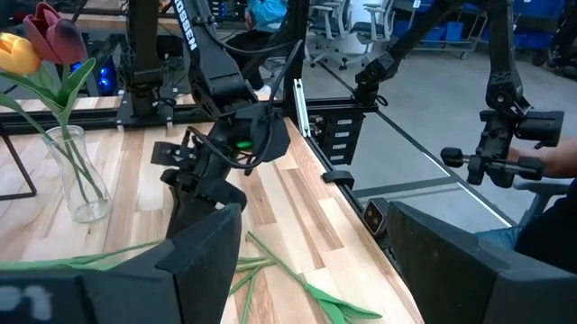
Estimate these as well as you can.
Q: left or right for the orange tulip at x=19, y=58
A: Left, that's it.
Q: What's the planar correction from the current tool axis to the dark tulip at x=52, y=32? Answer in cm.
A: Shift 20.6 cm left and 7.6 cm up.
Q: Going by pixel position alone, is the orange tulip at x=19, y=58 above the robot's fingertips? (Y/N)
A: Y.
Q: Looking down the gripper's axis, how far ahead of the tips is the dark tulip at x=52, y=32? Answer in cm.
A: Estimated 16.3 cm.
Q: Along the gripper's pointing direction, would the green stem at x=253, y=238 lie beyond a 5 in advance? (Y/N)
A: Y.
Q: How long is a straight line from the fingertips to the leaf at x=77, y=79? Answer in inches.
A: 12.5 in in a straight line.
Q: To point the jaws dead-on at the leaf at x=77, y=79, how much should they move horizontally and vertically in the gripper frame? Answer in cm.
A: Shift 23.2 cm left and 3.6 cm up.
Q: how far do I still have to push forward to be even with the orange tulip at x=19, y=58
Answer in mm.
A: The orange tulip at x=19, y=58 is 157 mm ahead.
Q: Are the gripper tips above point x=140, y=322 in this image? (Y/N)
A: Y.
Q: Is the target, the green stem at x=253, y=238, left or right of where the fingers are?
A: Easy: left.
